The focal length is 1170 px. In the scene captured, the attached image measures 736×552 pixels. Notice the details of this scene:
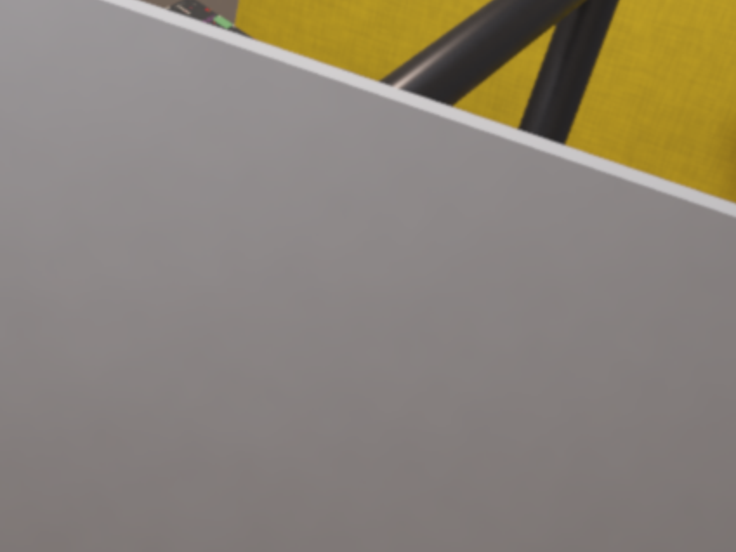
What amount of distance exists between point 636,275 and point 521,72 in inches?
46.01

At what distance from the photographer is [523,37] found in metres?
1.073

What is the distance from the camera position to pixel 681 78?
1.700 meters

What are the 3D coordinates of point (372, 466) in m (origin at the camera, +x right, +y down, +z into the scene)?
(0.003, 0.124, 0.759)

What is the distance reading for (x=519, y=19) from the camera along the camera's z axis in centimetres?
106.8

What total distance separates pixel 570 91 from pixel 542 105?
0.032 m

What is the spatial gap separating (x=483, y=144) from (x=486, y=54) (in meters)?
0.399

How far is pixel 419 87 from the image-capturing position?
96.8 cm

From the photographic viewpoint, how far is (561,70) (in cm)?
124.0

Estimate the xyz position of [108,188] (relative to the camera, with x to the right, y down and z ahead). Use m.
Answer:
(-0.164, -0.055, 0.745)

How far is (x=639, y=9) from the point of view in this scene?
66.26 inches

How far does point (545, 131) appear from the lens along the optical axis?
1253mm

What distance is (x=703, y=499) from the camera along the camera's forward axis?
0.689 metres

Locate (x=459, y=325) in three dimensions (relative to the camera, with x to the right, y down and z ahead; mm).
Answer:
(55, 30, 699)

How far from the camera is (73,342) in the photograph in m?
0.802
